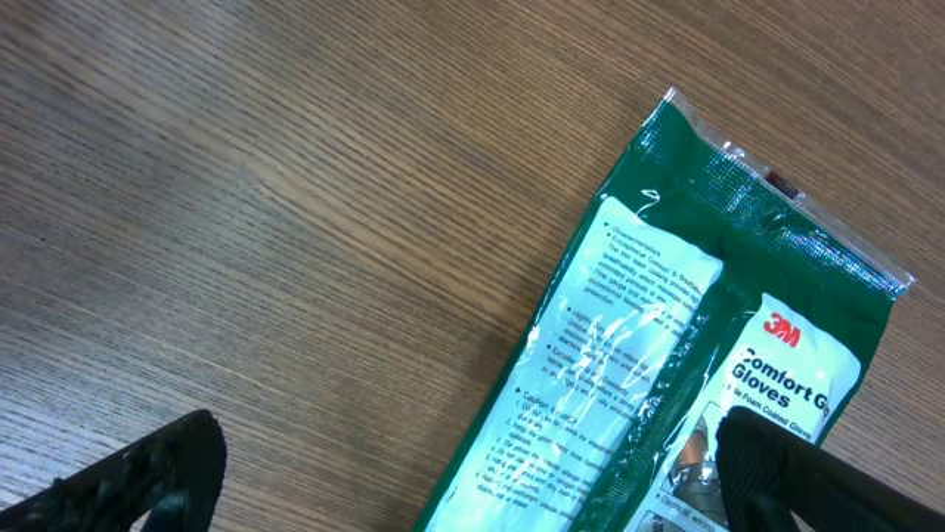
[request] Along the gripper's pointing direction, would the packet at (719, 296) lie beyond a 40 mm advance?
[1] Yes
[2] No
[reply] 1
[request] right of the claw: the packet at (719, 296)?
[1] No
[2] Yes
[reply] 2
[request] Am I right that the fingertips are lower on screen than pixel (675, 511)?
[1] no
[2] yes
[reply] 1
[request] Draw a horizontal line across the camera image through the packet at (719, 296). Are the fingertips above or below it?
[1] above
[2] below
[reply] 2
